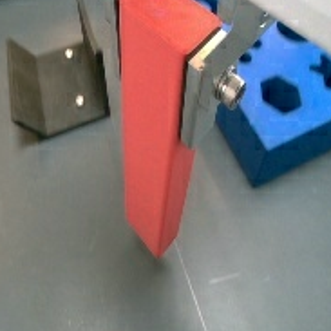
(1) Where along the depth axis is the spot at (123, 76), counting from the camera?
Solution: 0.141 m
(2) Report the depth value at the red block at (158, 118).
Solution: 0.138 m
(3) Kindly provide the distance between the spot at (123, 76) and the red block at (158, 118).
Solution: 0.024 m
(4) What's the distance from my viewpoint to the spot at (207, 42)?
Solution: 0.114 m
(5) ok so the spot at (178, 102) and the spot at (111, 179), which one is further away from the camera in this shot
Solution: The spot at (111, 179)
